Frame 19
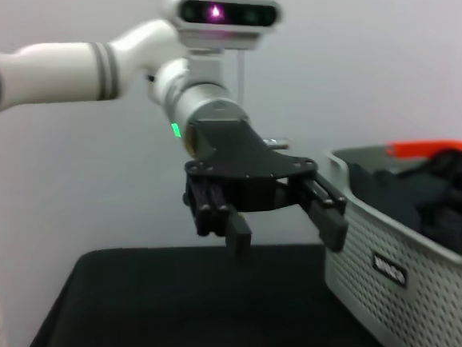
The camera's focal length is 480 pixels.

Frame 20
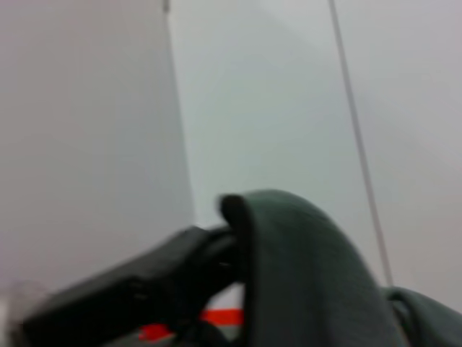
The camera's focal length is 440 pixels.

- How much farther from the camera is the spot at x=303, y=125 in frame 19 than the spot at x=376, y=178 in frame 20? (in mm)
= 231
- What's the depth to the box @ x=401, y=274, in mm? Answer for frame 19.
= 532
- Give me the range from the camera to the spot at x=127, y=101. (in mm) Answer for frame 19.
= 756
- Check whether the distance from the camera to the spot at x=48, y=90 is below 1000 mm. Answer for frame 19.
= Yes.
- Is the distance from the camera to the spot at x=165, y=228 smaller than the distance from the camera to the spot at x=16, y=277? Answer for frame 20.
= No.
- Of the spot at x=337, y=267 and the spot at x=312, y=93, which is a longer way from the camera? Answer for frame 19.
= spot at x=312, y=93
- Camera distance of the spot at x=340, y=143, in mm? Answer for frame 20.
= 619
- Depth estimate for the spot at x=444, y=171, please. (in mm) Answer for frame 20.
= 508
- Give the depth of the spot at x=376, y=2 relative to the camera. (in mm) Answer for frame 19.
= 763
